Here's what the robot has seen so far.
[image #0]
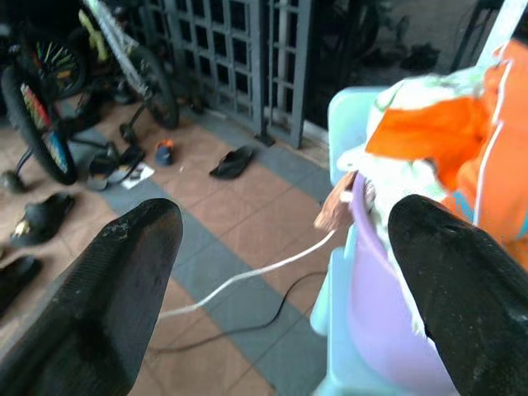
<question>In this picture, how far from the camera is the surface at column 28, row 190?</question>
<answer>About 121.1 centimetres</answer>
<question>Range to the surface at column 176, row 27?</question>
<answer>About 146.3 centimetres</answer>
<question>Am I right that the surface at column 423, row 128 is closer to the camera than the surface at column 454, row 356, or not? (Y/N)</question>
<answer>N</answer>
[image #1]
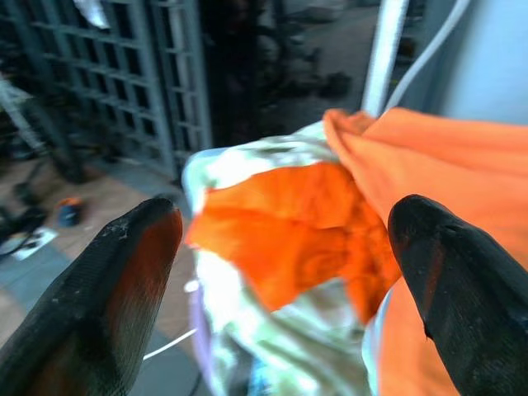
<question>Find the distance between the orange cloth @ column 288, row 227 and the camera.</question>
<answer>About 25.4 centimetres</answer>
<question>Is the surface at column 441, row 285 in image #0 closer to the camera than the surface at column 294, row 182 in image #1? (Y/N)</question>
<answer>Y</answer>
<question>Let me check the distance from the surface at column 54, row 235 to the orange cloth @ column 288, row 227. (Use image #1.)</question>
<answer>About 112.3 centimetres</answer>
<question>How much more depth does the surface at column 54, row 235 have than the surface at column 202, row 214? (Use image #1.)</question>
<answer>About 82.3 centimetres</answer>
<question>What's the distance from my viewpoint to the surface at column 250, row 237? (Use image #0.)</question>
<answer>About 105.9 centimetres</answer>
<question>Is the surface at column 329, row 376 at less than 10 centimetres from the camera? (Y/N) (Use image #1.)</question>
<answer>N</answer>
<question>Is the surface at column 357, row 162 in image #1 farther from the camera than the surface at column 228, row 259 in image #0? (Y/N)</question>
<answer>N</answer>
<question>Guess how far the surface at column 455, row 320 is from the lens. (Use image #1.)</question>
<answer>About 7.2 centimetres</answer>
